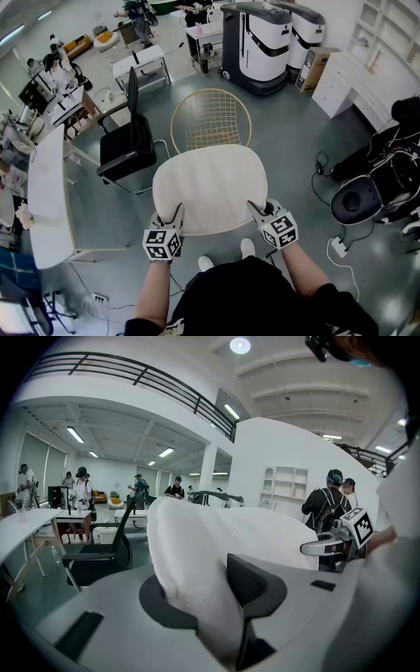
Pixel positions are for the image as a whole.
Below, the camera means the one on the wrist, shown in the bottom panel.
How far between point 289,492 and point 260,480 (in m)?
0.75

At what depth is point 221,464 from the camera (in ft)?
14.98

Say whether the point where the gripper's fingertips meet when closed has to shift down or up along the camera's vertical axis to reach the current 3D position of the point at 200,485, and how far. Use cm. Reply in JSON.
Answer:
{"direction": "up", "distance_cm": 56.4}

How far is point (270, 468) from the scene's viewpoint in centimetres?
199.9

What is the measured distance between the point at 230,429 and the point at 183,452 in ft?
6.87

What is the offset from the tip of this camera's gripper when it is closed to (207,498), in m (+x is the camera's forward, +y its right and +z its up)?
(1.685, -0.079, 0.186)

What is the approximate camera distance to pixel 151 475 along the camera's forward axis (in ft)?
18.24

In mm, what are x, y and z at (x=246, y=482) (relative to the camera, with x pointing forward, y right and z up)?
(2608, 957, 617)

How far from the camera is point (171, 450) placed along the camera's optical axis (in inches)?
114.05

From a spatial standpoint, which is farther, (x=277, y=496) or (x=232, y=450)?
(x=232, y=450)

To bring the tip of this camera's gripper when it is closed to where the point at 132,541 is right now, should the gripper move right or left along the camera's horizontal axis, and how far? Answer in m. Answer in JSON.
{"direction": "left", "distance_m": 1.503}

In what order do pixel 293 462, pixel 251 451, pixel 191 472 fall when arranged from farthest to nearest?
1. pixel 191 472
2. pixel 251 451
3. pixel 293 462

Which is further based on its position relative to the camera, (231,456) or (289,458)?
(231,456)

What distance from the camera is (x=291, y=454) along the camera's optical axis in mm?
1760

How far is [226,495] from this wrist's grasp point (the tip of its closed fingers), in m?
1.79

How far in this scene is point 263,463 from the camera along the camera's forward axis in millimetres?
2253

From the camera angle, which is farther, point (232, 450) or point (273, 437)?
point (232, 450)

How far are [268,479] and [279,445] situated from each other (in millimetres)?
960

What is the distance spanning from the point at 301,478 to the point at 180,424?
8.887 feet

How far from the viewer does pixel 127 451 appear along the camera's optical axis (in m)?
3.55

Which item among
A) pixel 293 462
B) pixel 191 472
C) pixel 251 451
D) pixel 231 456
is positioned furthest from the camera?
pixel 191 472

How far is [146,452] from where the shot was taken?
155.73 inches

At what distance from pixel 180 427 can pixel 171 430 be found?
2.415 ft

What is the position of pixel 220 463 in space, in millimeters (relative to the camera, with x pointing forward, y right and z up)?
(4504, 439, 1978)

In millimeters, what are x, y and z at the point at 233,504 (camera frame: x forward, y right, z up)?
(2236, 497, 2)

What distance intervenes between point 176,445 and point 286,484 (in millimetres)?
3504

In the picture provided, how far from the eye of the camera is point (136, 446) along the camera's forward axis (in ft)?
10.25
